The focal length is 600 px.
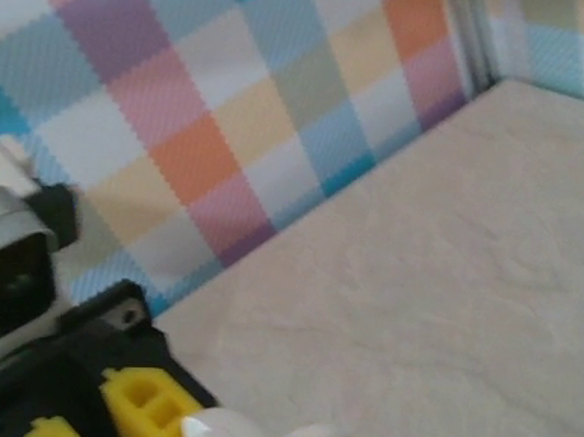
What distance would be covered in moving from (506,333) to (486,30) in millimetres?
484

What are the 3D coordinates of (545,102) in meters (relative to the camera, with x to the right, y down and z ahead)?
(0.318, -0.146, 0.745)

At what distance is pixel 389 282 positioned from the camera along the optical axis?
0.613 meters

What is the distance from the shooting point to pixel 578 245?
0.552 meters

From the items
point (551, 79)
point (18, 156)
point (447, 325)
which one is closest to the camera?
point (18, 156)

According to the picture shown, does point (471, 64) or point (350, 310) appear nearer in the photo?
point (350, 310)

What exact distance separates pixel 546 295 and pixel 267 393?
0.901 feet

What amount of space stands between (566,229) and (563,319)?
4.48 inches

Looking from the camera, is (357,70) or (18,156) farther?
(357,70)

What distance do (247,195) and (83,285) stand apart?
0.232 m

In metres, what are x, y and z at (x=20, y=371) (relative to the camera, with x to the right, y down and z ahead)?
(-0.091, 0.051, 0.198)

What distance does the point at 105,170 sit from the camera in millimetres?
688

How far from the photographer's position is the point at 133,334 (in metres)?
0.240

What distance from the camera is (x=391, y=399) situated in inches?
19.80

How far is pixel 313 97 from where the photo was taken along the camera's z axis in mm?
775

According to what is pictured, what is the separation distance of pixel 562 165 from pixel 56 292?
1.942 feet

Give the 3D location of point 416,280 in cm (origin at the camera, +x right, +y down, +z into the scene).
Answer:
(12.7, 6.3, 60.0)

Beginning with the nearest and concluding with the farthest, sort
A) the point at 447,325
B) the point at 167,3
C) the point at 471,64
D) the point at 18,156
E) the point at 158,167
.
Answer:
the point at 18,156 < the point at 447,325 < the point at 167,3 < the point at 158,167 < the point at 471,64

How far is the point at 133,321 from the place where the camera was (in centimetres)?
23.9

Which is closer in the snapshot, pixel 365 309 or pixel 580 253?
pixel 580 253

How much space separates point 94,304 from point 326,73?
0.595 meters

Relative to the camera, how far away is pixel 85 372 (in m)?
0.202

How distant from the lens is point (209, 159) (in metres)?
0.741
